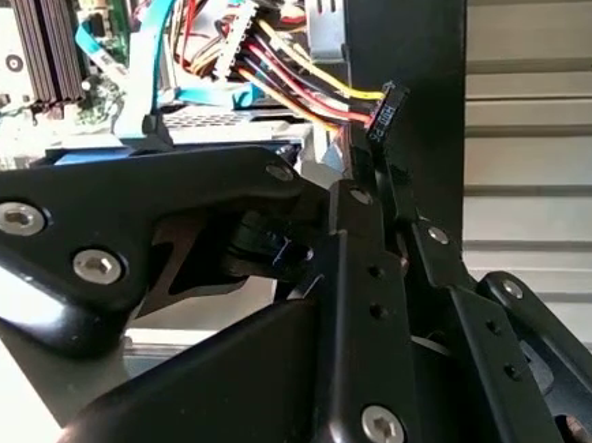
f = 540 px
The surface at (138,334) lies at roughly 22.5 centimeters from the camera.
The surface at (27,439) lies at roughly 6.7 centimeters from the camera.
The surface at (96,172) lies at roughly 8.9 centimeters from the camera.
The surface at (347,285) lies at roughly 8.6 centimeters from the camera.
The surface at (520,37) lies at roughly 31.2 centimeters from the camera.
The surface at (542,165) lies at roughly 33.9 centimeters from the camera.
